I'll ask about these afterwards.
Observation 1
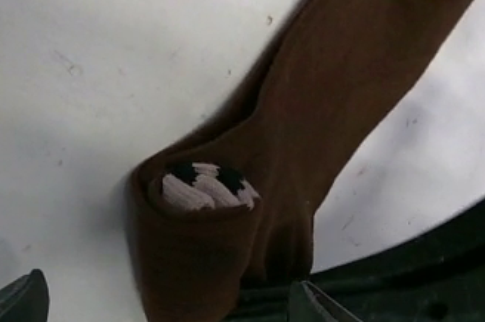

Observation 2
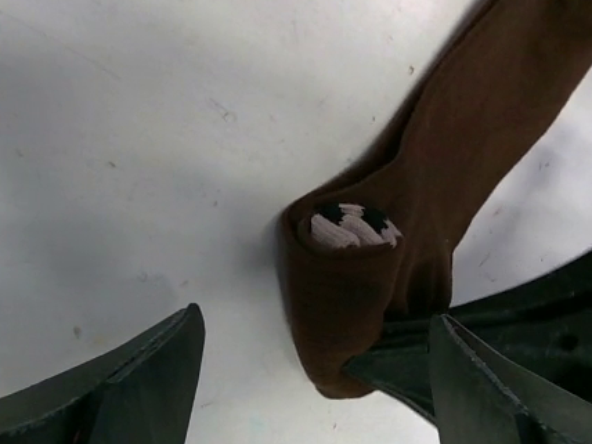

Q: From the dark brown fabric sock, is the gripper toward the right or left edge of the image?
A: Left.
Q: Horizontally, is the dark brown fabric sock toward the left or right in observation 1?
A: Right.
